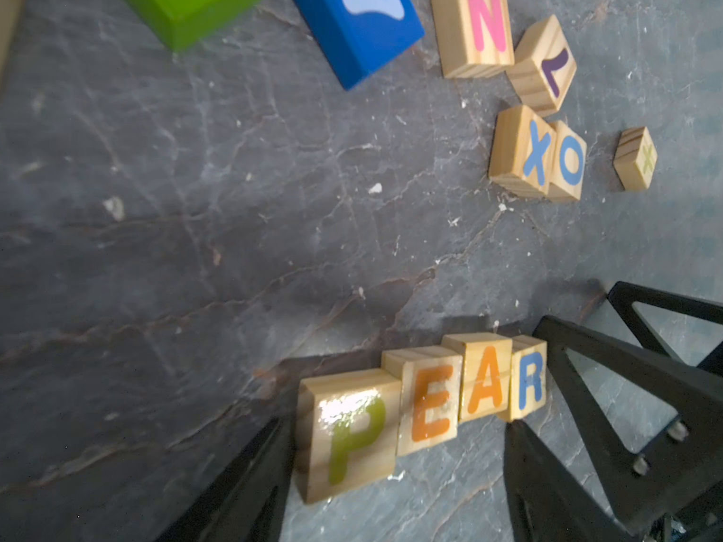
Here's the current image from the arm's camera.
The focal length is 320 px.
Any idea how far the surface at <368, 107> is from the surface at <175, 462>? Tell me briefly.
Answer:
About 4.5 inches.
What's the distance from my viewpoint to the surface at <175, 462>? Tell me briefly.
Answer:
Somewhere near 3.5 inches.
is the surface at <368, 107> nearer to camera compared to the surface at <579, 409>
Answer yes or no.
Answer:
Yes.
